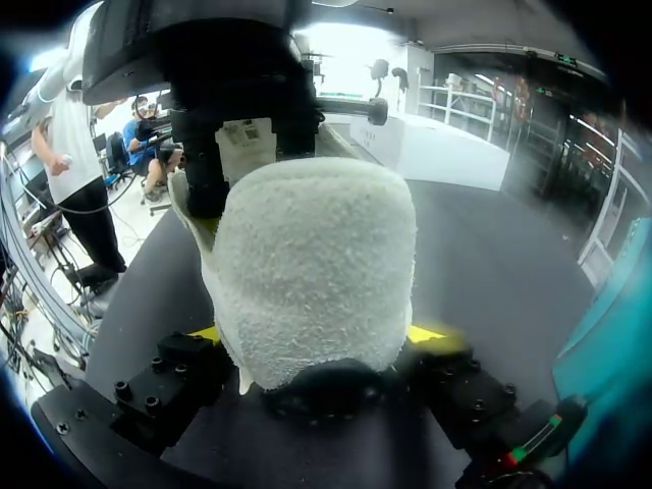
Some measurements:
Q: Along the viewing direction, how far away is the spot at 427,108? No need to be exact.
A: Roughly 361cm from the viewpoint.
Q: Estimate, in the real 3D scene, the distance from the spot at 427,108 to the spot at 175,292. No need to be exact.
A: Somewhere around 532cm.
Q: Which of the spot at 143,286 and the spot at 212,370 is the camera farther from?
A: The farther one is the spot at 143,286.
Q: Tell me the distance from the viewpoint to the spot at 457,275. No need to be exact.
A: About 17cm from the camera.
Q: Depth ordering question: the spot at 429,148 in front of the spot at 175,292 relative to the camera?
A: no
Q: I'd like the distance from the camera to the spot at 479,147. No need to be exact.
A: Roughly 29cm from the viewpoint.
